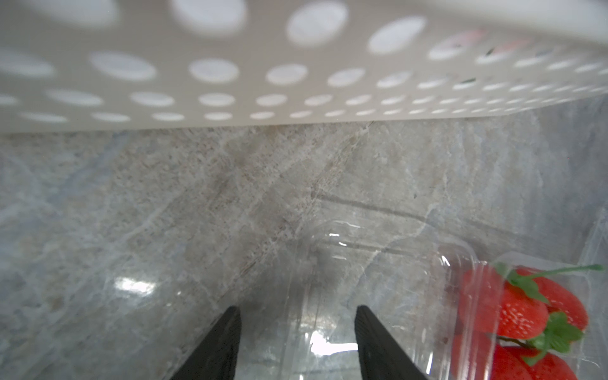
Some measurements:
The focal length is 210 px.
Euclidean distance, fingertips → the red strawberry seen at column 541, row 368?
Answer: Roughly 15.2 cm
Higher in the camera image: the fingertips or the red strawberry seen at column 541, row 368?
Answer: The fingertips
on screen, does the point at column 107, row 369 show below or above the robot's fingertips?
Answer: Below
